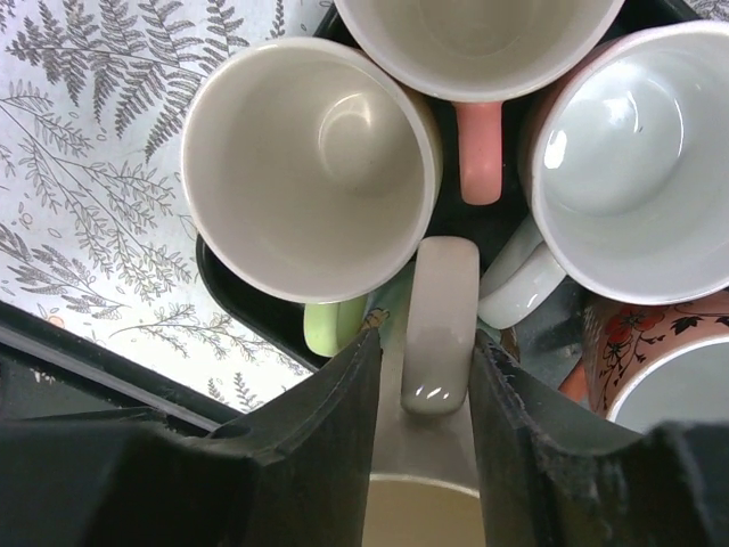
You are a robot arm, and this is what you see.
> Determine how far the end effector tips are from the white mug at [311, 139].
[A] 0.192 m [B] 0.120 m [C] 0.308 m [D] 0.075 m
[B] 0.120 m
